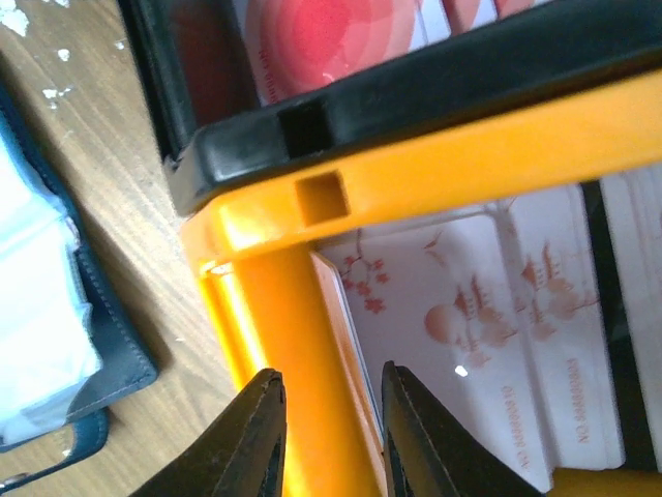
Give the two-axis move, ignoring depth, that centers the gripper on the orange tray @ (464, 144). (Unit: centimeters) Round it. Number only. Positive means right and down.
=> (2, -6)
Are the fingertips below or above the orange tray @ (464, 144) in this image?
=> below
